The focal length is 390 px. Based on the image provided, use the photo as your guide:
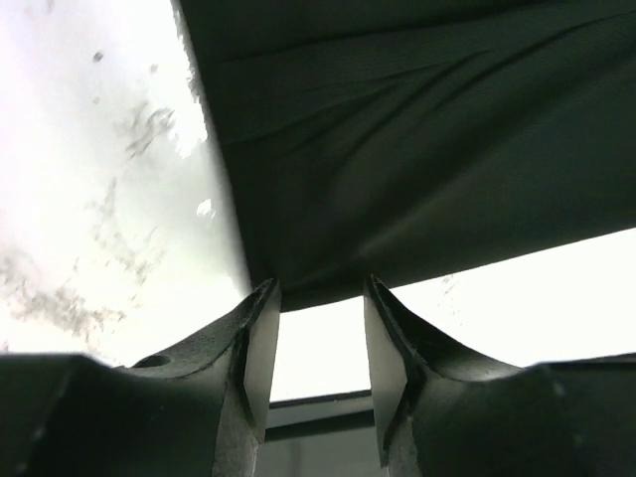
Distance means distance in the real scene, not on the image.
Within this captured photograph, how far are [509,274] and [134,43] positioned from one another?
6.71 inches

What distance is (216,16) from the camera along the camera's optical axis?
0.108m

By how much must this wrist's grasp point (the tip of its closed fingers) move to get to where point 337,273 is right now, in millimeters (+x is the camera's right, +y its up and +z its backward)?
(7, 5, -13)

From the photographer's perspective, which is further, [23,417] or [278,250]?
[278,250]

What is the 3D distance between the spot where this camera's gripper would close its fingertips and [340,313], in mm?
32

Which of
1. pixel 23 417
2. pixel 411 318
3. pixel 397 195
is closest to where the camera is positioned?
pixel 23 417

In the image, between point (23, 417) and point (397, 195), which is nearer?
point (23, 417)

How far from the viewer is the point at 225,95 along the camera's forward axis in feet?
0.391

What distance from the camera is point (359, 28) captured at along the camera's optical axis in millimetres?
114

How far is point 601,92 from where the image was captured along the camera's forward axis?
0.436 feet

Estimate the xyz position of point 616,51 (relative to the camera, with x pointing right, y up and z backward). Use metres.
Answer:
(0.096, 0.062, -0.126)

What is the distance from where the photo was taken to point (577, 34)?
0.121 metres

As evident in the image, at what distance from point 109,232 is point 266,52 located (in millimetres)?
84

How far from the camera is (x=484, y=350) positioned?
0.677 ft

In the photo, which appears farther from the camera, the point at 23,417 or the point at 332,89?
the point at 332,89

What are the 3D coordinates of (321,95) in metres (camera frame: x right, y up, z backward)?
(-0.001, 0.045, -0.122)

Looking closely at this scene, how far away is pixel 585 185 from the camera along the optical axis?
0.155 m

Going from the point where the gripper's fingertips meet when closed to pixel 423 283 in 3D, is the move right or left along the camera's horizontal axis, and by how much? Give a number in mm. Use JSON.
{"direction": "right", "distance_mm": 46}

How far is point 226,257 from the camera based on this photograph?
0.499ft

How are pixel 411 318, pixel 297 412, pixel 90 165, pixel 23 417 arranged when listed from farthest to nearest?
pixel 297 412
pixel 90 165
pixel 411 318
pixel 23 417

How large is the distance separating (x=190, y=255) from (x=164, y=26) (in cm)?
7.8

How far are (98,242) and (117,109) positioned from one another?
51 mm

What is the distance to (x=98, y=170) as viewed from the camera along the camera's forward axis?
0.127 m

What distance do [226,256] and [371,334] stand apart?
0.064 m

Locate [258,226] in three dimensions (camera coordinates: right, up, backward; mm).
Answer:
(-24, 5, -146)

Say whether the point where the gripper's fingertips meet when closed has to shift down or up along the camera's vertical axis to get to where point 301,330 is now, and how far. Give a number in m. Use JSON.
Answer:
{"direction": "down", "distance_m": 0.023}

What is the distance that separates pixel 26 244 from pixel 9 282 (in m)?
0.020
